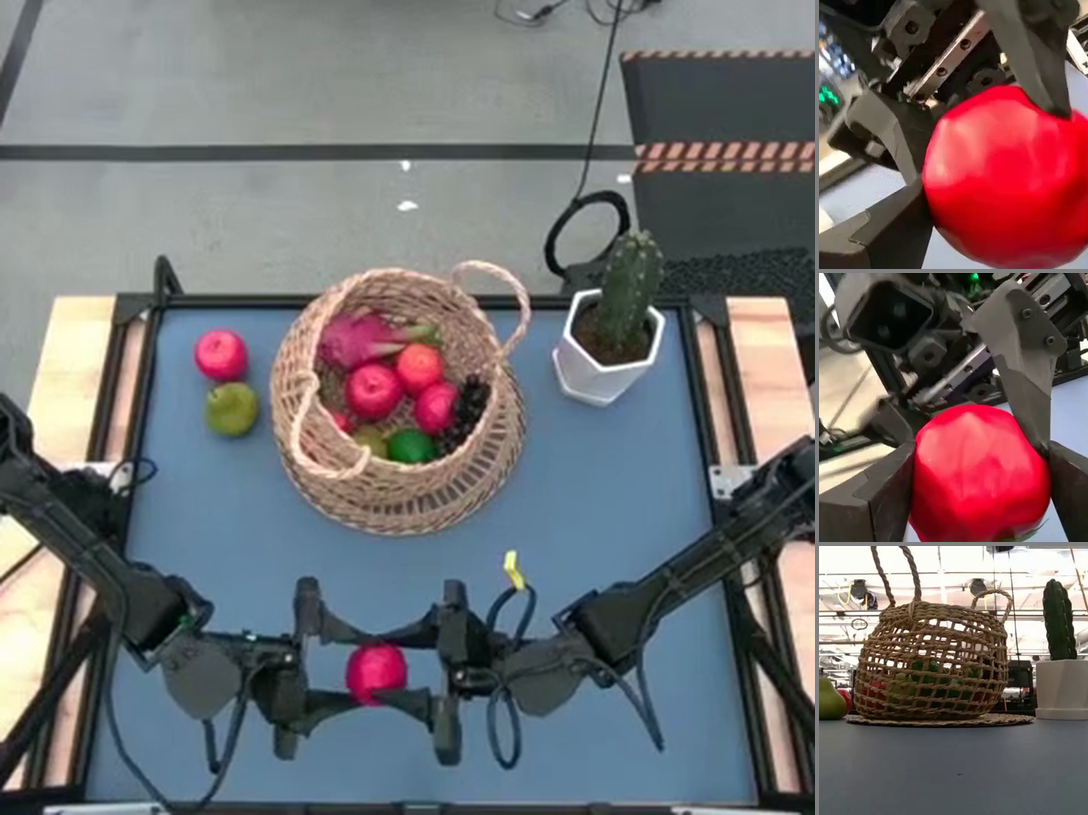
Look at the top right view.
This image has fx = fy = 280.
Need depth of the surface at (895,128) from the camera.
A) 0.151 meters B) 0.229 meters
A
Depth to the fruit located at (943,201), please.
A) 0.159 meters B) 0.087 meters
B
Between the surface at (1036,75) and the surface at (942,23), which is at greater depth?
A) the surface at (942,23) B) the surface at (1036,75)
A
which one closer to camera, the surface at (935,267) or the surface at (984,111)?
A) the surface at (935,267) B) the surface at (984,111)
B
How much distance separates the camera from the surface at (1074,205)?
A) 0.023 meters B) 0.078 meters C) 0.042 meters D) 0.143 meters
B
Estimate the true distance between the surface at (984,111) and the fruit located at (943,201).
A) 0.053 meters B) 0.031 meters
B
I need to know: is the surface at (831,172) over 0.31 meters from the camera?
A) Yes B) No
A
